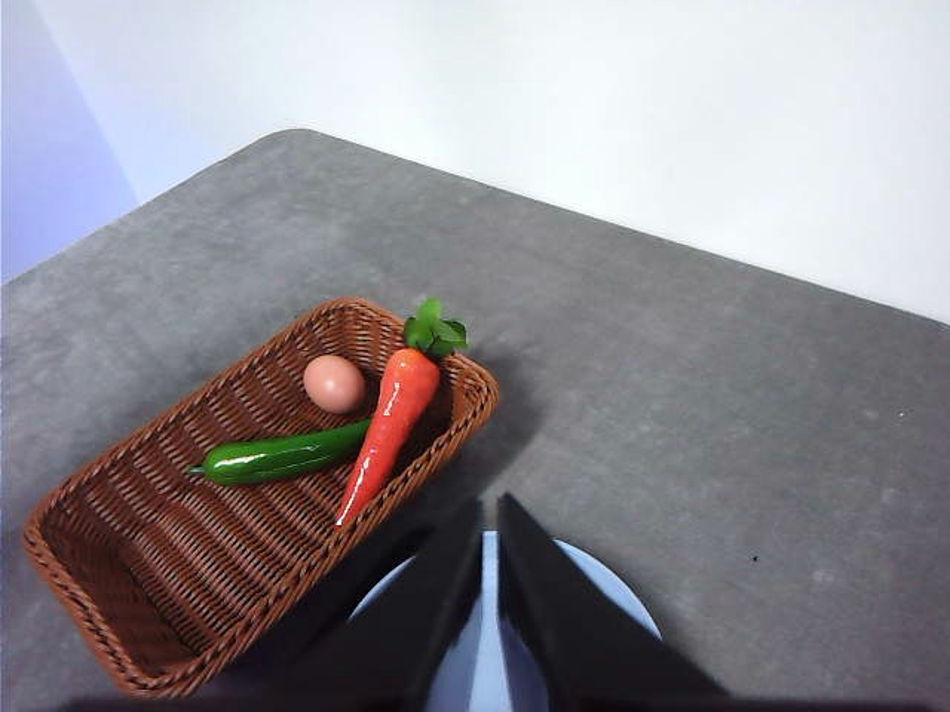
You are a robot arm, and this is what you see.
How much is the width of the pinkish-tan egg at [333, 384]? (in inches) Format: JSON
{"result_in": 1.9}
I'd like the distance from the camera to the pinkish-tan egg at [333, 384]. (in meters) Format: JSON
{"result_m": 0.527}
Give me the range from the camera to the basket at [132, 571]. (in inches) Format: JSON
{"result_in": 18.3}
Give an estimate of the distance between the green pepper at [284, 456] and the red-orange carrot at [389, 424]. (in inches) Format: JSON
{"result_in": 3.3}
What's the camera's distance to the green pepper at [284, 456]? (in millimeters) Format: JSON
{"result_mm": 486}
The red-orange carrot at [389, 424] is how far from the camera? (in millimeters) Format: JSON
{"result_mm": 471}
